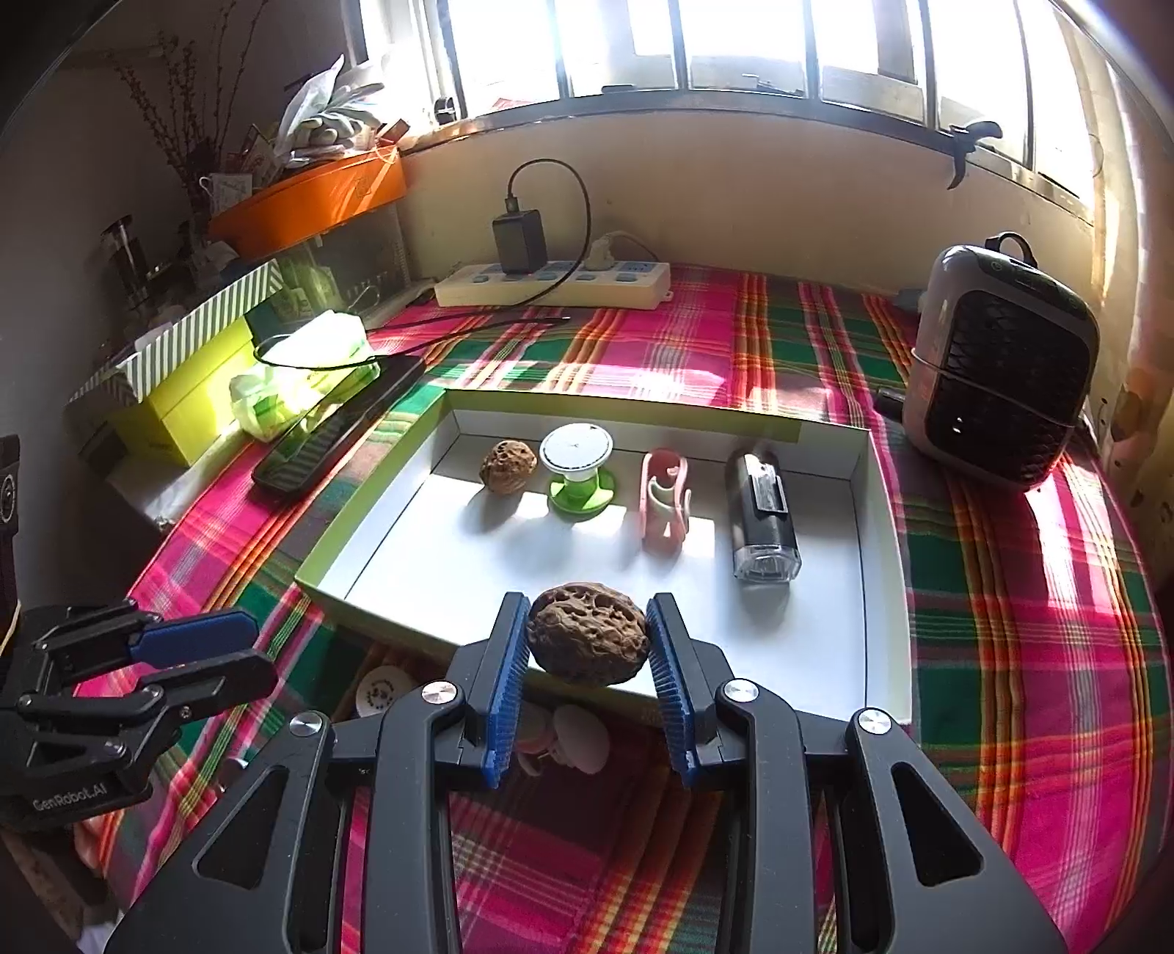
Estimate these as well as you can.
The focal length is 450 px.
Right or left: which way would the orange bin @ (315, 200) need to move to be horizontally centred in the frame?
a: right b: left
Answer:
a
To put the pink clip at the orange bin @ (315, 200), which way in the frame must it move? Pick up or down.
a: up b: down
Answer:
a
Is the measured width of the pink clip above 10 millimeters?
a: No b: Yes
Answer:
b
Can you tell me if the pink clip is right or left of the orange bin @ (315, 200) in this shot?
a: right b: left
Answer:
a
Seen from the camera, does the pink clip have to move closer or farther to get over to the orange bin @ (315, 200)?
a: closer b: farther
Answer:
b
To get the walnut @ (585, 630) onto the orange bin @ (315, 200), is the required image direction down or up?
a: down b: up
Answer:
b
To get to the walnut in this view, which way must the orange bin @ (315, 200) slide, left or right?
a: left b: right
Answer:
b
